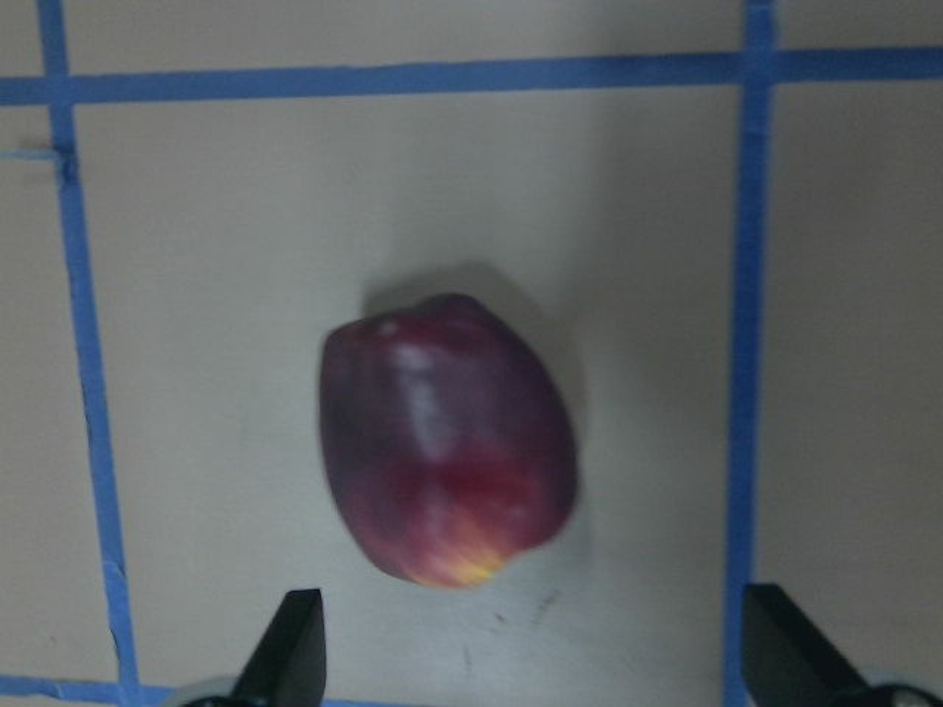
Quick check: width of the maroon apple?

0.081 m.

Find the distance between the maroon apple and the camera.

0.203 m.

